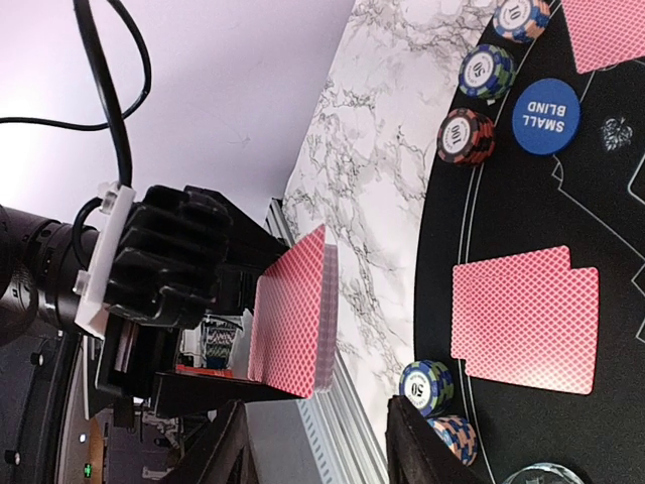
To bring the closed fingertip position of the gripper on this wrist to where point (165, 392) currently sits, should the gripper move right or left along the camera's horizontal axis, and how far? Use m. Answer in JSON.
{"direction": "left", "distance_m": 0.064}

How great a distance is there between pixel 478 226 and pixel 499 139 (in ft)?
0.20

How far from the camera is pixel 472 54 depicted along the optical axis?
203 mm

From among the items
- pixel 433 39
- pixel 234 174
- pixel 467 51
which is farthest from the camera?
pixel 234 174

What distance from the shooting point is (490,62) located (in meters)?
0.19

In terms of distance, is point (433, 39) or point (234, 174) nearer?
point (433, 39)

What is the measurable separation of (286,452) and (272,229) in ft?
1.27

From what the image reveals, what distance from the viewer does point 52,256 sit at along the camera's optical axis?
0.14 meters

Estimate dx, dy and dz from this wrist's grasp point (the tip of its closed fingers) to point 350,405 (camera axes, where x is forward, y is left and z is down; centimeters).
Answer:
(22.5, -3.5, 11.4)

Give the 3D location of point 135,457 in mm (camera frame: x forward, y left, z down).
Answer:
(2465, 1639, 1994)

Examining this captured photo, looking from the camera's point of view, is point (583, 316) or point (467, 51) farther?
point (467, 51)

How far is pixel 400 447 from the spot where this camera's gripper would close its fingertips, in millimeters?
27

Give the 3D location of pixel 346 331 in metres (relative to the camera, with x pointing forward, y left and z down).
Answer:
(0.346, -0.033, 0.093)

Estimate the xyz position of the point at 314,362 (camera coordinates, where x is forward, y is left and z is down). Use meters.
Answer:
(0.114, 0.000, 0.042)

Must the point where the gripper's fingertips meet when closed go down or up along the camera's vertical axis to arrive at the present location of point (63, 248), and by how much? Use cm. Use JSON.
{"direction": "up", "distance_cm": 4.7}

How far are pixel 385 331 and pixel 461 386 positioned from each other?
98 mm

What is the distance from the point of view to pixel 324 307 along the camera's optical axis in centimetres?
12.2

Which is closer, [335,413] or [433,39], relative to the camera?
[433,39]

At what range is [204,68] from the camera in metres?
0.50

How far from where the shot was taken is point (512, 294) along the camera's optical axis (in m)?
0.18

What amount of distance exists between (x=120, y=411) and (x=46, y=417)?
7.506ft

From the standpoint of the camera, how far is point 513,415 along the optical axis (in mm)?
158

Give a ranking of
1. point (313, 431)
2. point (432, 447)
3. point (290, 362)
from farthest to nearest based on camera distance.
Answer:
point (313, 431), point (290, 362), point (432, 447)

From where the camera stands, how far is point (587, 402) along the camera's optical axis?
12.0 centimetres

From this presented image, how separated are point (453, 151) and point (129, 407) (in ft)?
11.71

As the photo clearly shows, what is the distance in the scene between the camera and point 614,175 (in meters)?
0.13

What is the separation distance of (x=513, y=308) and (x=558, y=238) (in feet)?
0.16
